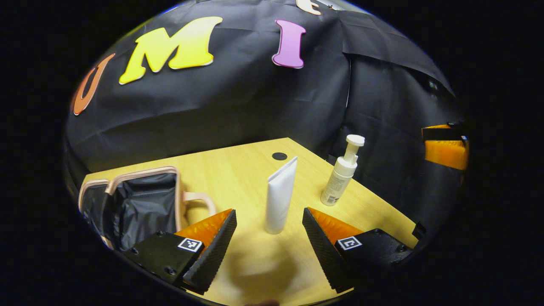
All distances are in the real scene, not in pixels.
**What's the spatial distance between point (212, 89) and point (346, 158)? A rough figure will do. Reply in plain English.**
The Euclidean distance from point (212, 89) to point (346, 158) measures 414 mm.

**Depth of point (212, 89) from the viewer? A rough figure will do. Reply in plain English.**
From where the picture was taken, point (212, 89) is about 338 mm away.

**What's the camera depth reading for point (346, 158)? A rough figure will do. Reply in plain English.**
The range from the camera to point (346, 158) is 228 mm.

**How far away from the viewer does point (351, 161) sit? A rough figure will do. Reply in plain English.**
From the viewpoint of this photo, point (351, 161) is 222 mm away.

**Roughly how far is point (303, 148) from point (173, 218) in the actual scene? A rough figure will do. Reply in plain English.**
The straight-line distance between point (303, 148) and point (173, 218) is 504 mm.

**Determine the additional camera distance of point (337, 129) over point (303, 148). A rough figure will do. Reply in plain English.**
Along the optical axis, point (337, 129) is offset behind point (303, 148) by 159 mm.

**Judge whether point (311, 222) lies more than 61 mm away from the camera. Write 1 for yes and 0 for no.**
1

